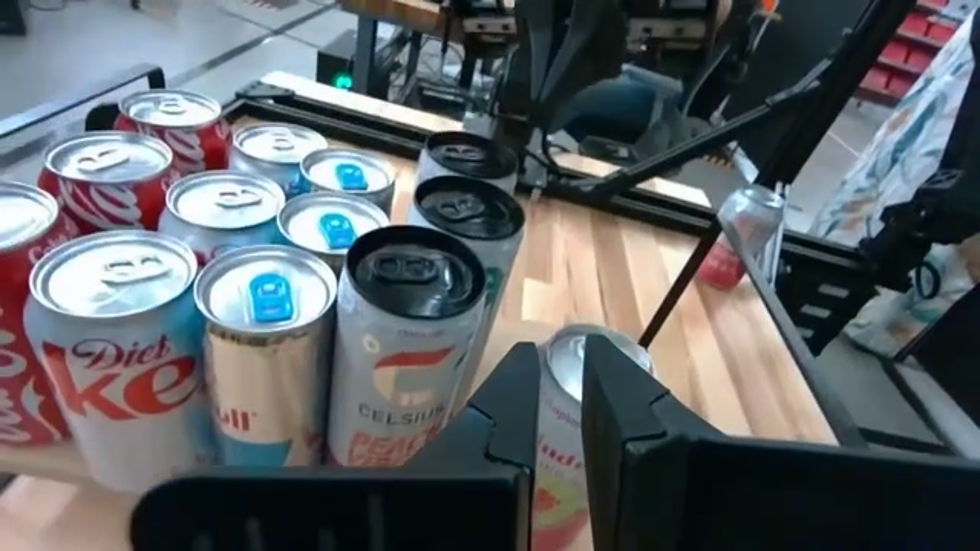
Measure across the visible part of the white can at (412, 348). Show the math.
Actual span: about 5.1 cm
Opposite edges: (336, 343), (467, 352)
Span in pixels = sqrt((467 - 336)^2 + (352 - 343)^2) = 131 px
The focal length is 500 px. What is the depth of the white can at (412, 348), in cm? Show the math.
Depth = focal length * actual span / span in pixels = 500 * 5.1 / 131 = 19.5 cm
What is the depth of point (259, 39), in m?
3.382
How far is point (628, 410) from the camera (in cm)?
7.2
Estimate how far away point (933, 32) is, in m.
4.803
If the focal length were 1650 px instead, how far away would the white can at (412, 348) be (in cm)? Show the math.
Depth = focal length * actual span / span in pixels = 1650 * 5.1 / 131 = 64.2 cm
